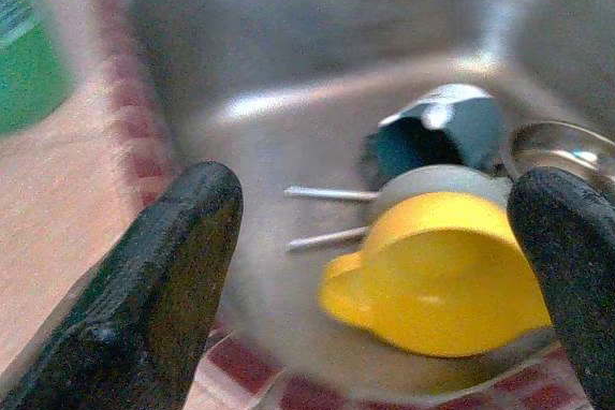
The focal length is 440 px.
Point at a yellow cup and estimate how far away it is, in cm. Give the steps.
Position in the image: (440, 281)
Edge pixels: (391, 207), (455, 356)
Size in the image = √((455 - 391)² + (356 - 207)²) = 162 px
True size ≈ 8.8 cm
Distance = focal length · true size / size in the image = 440 · 8.8 / 162 = 23.9 cm
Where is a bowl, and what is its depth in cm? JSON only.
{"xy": [575, 149], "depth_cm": 40.2}
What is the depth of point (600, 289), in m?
0.072
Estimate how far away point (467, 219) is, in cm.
22.2
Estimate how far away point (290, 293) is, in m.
0.284
